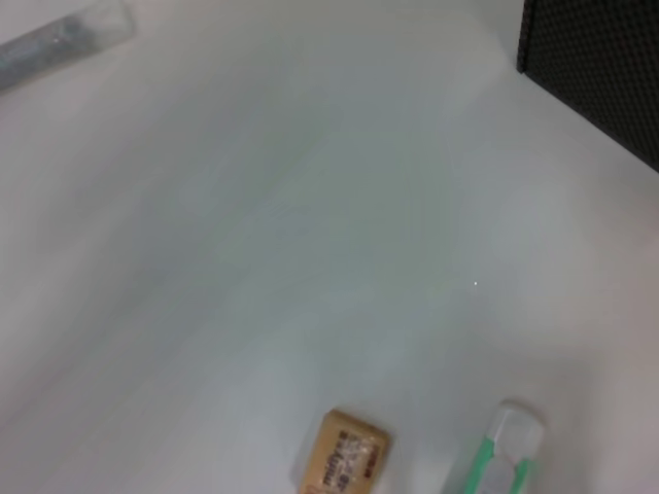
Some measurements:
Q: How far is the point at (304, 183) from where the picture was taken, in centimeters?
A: roughly 22.7 centimeters
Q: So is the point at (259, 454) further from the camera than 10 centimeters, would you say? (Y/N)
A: Y
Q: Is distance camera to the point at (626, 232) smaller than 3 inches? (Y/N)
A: N
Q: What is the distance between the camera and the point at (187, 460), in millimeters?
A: roughly 222 millimeters
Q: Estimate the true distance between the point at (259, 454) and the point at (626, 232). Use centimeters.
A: roughly 14.2 centimeters
